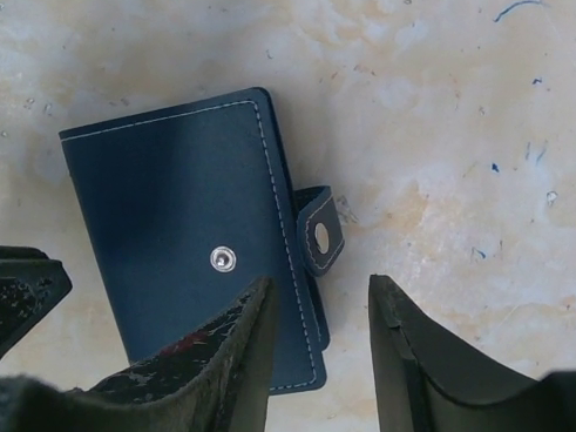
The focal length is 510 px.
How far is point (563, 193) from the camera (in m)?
0.198
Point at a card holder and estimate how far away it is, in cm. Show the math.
Location: (201, 222)
Edges: (103, 281), (337, 222)
Size in pixels = √((337 − 103)² + (281 − 222)²) = 241 px
Physical size ≈ 8.6 cm
Distance from the camera = focal length × physical size ÷ size in pixels = 510 × 8.6 ÷ 241 = 18.2 cm
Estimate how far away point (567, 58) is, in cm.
18.9
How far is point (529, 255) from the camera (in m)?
0.202
